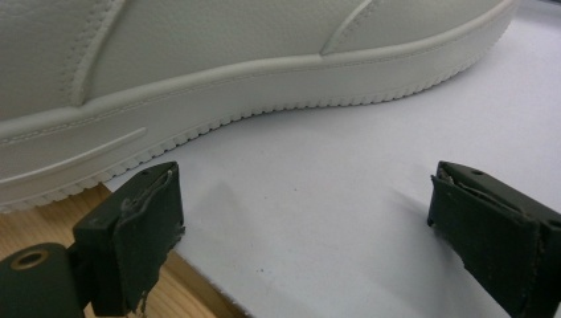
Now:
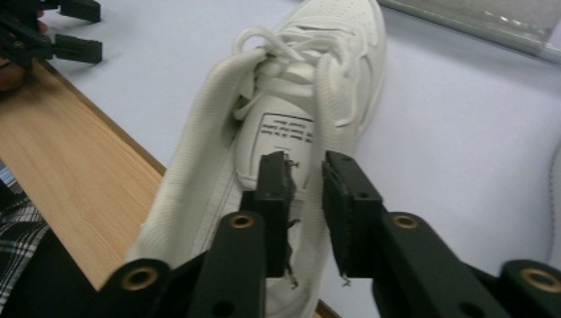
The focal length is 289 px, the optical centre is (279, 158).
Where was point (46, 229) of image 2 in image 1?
out of view
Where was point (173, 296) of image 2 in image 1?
on the gripper
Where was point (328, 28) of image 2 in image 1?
out of view
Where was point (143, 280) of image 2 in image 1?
on the gripper
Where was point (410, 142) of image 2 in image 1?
[450, 99]
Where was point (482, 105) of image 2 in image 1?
[538, 57]
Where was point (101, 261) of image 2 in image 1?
out of view
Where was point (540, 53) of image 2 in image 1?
out of view
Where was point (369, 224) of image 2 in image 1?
on the gripper
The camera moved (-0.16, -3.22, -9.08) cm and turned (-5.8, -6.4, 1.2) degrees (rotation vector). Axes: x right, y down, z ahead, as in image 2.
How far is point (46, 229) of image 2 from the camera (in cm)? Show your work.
Match in image 1: out of view, so can't triangulate
Depth by eye: about 25.8 cm
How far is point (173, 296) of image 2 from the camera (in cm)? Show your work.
Match in image 1: it moves with the camera, so can't triangulate
Depth by eye: about 5.8 cm
